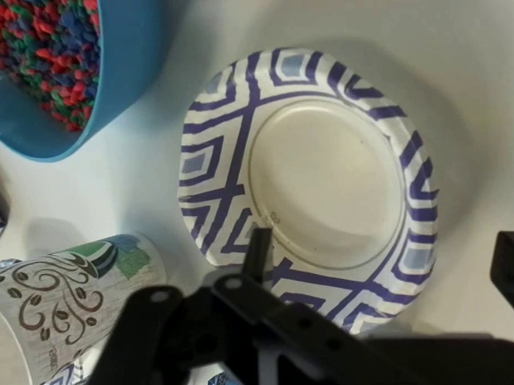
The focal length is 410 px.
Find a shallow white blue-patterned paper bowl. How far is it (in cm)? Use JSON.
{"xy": [304, 163], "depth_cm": 23.7}
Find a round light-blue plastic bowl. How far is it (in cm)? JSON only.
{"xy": [19, 123], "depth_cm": 28.0}
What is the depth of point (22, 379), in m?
0.28
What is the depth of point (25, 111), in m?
0.29
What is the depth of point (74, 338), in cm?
26.4
